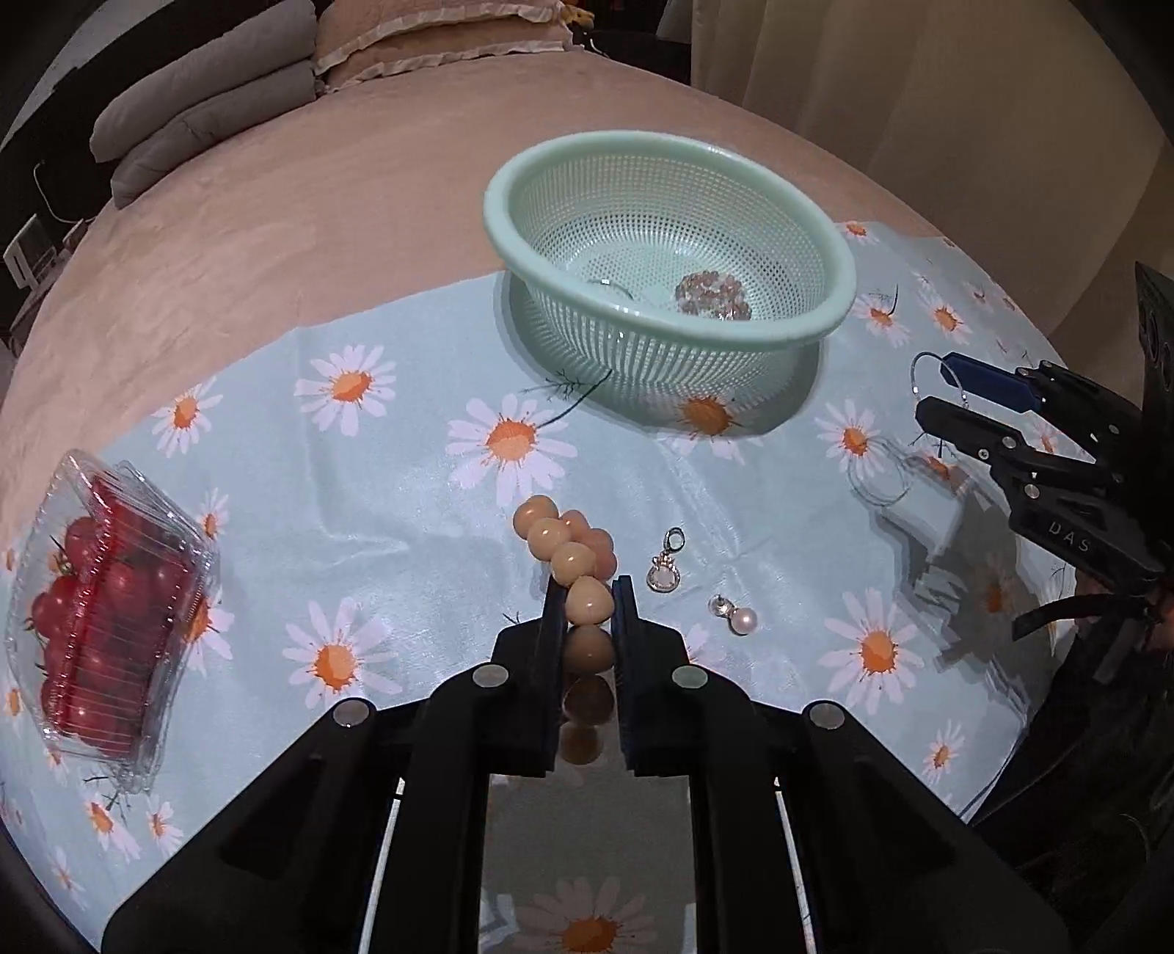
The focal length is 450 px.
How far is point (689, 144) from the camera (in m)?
0.250
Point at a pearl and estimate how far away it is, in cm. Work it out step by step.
Position in the image: (572, 561)
Edges: (552, 573), (591, 549)
Span in pixels = √((591 - 552)² + (573 - 549)²) = 46 px
Physical span ≈ 1.2 cm
Distance = focal length · physical span / span in pixels = 450 · 1.2 / 46 = 11.7 cm
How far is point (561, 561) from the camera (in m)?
0.112
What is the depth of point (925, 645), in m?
0.181
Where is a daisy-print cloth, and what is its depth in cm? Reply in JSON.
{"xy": [356, 465], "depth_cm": 20.1}
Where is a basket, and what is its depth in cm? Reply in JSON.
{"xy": [601, 220], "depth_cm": 29.4}
